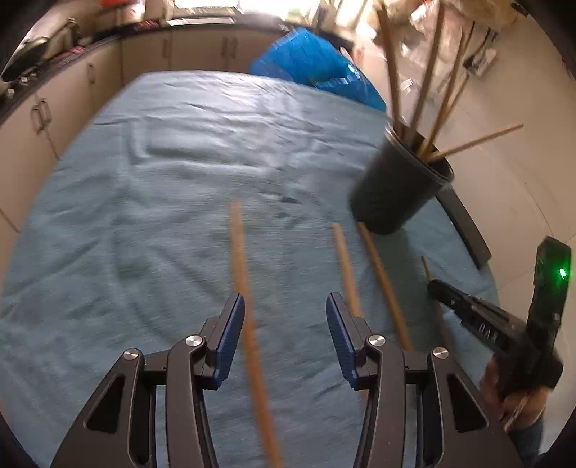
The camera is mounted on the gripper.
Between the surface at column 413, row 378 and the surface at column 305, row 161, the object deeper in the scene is the surface at column 305, row 161.
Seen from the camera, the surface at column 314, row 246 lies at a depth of 20.0 cm.
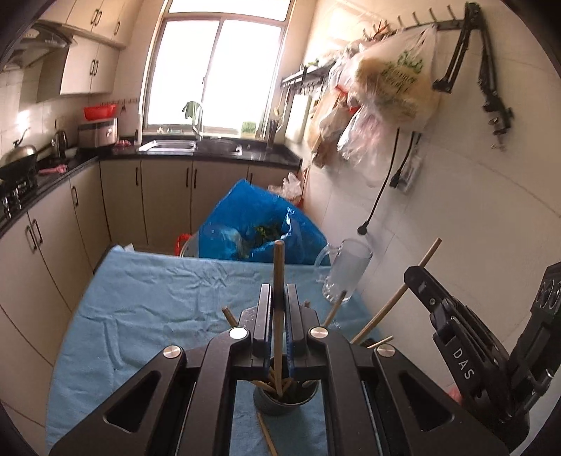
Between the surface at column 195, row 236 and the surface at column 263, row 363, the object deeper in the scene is the surface at column 195, row 236.
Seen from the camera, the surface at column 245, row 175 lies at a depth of 137.2 cm.
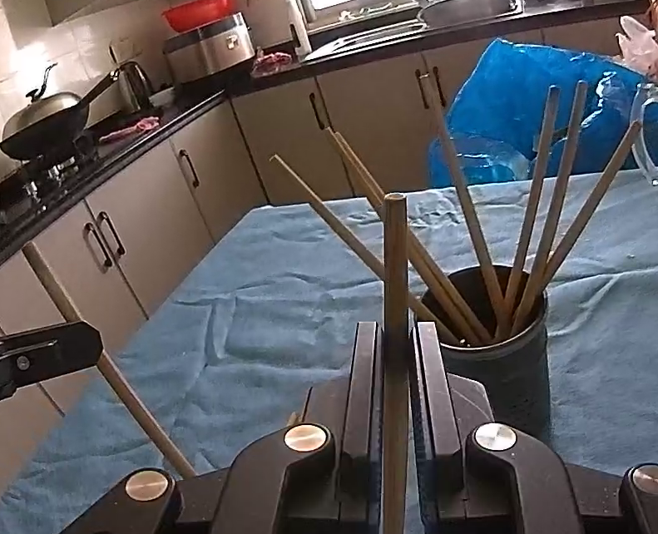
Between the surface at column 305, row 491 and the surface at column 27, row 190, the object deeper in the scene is the surface at column 27, row 190.
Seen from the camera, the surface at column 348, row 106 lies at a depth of 161.2 cm.
